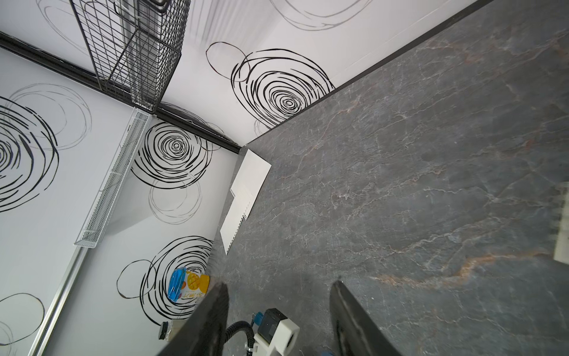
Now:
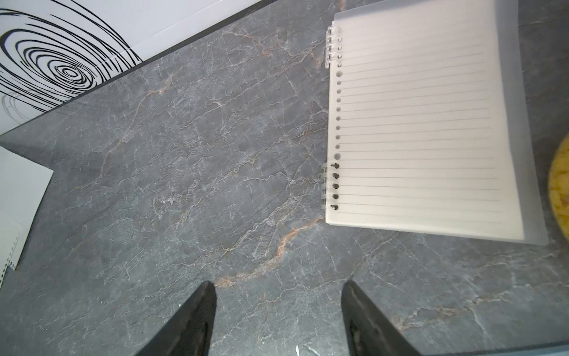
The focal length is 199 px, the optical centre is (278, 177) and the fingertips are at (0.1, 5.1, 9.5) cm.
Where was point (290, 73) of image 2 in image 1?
[511, 75]
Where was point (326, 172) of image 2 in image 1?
[565, 195]
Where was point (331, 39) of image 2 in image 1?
out of view
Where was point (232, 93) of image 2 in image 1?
[421, 105]
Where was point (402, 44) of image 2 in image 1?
out of view
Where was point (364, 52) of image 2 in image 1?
out of view
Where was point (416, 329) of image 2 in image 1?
out of view
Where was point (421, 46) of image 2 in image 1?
out of view
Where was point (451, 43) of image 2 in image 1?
out of view
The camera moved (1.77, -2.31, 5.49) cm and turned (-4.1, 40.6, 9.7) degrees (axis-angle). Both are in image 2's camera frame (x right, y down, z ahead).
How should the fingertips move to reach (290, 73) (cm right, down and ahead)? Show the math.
Match in image 1: (511, 75)
Lens distortion: small
Without the rotation = (511, 75) rotated by (4.1, -40.6, -9.7) degrees = (299, 78)
Parallax in x = 299 - 290 = 9 px, too small to triangulate
Depth ≈ 24.1 cm
Right of the camera ≈ 1.5 cm
Down from the camera ≈ -11.7 cm
From the fingertips = (right, down, depth) - fingertips = (1.5, -11.7, 24.1) - (0.1, 5.1, 9.5) = (1.4, -16.8, 14.6) cm
Between the fingers? no
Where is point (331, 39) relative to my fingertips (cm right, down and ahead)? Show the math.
Match in image 1: out of view, so can't triangulate
Depth ≈ 22.0 cm
Right of the camera ≈ 5.9 cm
Down from the camera ≈ -14.2 cm
From the fingertips = (right, down, depth) - fingertips = (5.9, -14.2, 22.0) - (0.1, 5.1, 9.5) = (5.8, -19.3, 12.5) cm
Between the fingers? no
